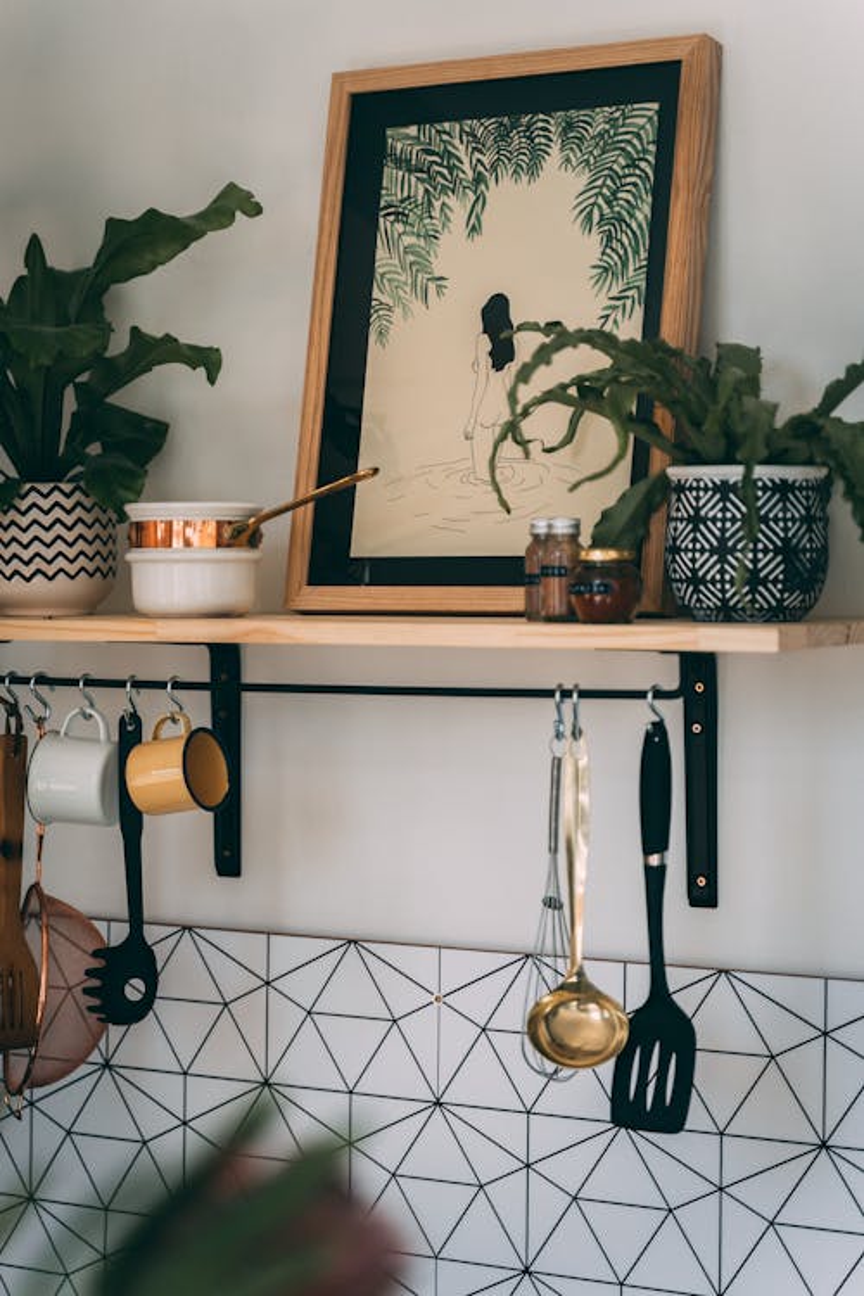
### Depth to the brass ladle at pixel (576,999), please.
Roughly 75.5 in

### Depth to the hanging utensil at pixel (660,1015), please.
Roughly 75.7 in

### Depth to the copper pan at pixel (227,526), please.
Roughly 76.9 in

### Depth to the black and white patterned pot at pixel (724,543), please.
Roughly 70.7 in

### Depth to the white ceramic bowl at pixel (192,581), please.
Roughly 76.3 in

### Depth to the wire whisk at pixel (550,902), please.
Roughly 77.8 in

